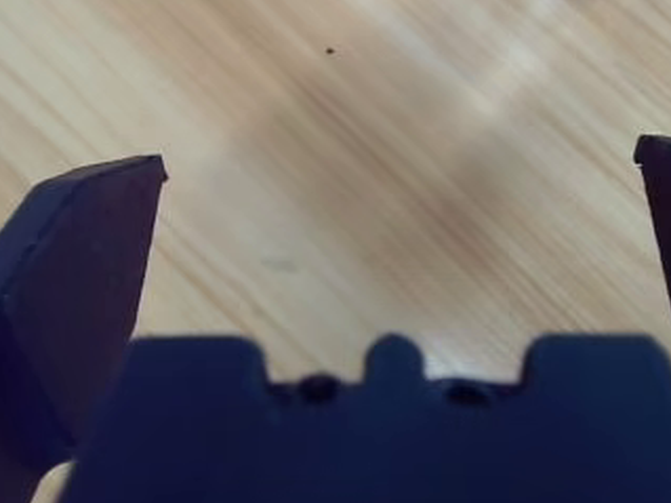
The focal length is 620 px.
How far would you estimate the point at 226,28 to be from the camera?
0.862ft

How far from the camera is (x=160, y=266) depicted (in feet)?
0.84

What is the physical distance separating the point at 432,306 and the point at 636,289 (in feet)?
0.27

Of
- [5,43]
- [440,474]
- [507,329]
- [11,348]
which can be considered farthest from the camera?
[5,43]

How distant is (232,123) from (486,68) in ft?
0.36

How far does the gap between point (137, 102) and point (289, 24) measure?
0.232 feet

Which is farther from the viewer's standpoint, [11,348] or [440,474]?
[11,348]

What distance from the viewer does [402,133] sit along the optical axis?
255 millimetres

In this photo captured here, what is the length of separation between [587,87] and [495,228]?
7.3cm

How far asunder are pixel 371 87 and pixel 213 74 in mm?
66

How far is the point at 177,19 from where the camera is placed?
264 millimetres

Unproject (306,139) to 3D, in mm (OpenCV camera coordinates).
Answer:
(-12, -46, 257)

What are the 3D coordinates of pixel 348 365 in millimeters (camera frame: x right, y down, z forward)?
(5, 44, 249)

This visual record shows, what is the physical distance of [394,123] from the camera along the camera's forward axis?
10.06 inches

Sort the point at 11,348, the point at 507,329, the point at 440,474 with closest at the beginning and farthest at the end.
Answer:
the point at 440,474, the point at 11,348, the point at 507,329

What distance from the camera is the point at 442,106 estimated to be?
0.836 feet

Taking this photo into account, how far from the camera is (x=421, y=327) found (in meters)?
0.25

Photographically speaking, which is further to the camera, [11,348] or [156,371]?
[11,348]

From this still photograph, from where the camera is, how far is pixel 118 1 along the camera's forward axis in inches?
10.47

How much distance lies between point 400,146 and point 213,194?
7.9cm

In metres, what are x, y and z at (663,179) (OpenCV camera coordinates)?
(0.059, -0.013, 0.106)

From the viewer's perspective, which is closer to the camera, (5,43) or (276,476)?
(276,476)

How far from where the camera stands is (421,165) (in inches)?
9.98
